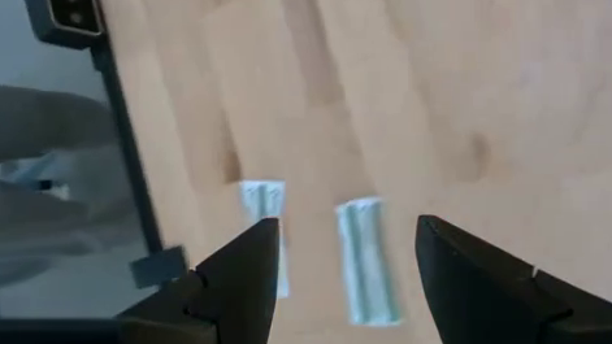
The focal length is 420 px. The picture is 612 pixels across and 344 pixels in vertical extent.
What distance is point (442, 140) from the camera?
0.268 metres

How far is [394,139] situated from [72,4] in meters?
0.280

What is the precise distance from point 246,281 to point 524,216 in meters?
0.230

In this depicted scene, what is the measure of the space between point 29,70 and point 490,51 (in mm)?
1601

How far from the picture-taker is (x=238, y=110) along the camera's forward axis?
1.062ft

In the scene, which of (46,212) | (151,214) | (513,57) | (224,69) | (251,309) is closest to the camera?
(251,309)

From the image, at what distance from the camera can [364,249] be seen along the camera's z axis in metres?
0.289

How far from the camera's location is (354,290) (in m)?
0.295

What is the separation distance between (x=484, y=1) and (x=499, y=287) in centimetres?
23.5

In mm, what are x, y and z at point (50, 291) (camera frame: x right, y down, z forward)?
(-805, 376, 1326)

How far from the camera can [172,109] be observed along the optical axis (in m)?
0.348

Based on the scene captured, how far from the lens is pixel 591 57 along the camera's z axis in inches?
9.24

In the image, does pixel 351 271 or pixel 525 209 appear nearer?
pixel 525 209

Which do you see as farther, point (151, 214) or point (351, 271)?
point (151, 214)

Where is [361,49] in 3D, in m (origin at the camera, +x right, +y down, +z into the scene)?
(0.038, -0.083, 0.284)

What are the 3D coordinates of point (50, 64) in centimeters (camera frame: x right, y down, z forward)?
(-84.7, -35.7, 138.0)

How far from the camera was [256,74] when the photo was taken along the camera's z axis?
31.5 centimetres

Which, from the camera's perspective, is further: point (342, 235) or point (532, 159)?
point (342, 235)

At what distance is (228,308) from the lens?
6.3 centimetres

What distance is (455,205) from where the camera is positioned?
0.268 metres

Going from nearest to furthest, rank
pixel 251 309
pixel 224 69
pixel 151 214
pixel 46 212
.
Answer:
pixel 251 309
pixel 224 69
pixel 151 214
pixel 46 212

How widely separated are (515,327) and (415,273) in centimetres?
22.2

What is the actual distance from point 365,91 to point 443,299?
0.211m
